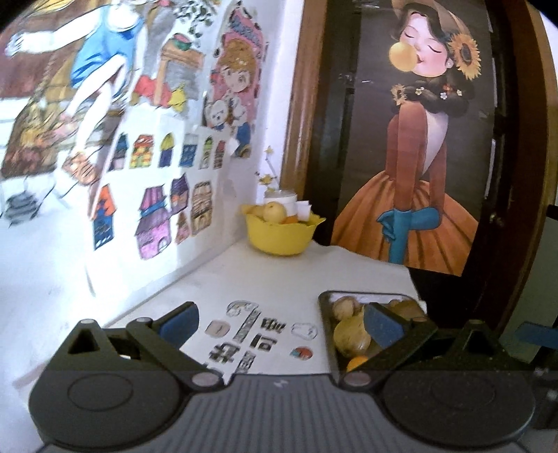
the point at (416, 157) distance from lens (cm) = 82
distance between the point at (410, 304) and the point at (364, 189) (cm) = 61
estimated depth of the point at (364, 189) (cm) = 91
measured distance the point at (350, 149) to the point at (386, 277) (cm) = 50
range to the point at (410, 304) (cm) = 39
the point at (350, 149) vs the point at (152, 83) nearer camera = point at (152, 83)
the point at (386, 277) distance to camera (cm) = 62
